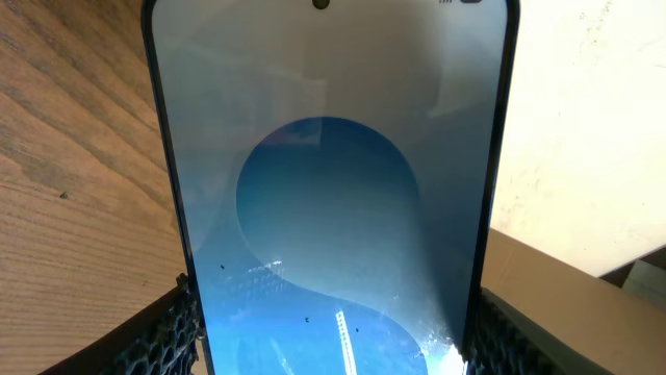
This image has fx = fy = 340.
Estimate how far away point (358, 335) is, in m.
0.084
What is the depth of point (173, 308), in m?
0.080
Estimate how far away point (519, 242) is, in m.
0.903
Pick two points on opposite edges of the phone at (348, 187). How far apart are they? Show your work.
Physical size ≈ 7.2 cm
Opposite edges: (173, 187), (492, 187)
Apparent size = 492 - 173 = 319 px
